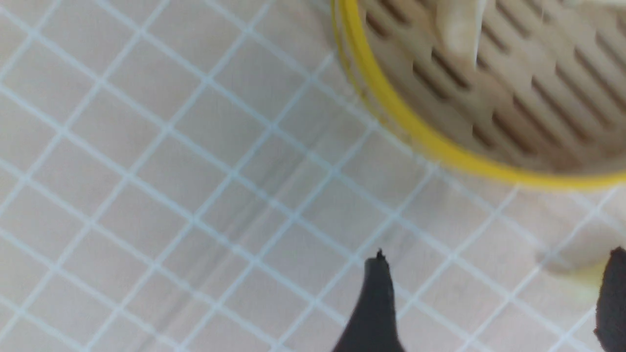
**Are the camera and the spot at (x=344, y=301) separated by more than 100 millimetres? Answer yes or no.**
yes

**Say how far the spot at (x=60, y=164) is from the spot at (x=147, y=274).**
87 millimetres

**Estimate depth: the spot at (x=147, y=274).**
286 millimetres

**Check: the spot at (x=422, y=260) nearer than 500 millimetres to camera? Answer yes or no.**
yes

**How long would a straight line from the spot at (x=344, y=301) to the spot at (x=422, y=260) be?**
57 millimetres

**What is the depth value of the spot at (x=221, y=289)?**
287 millimetres

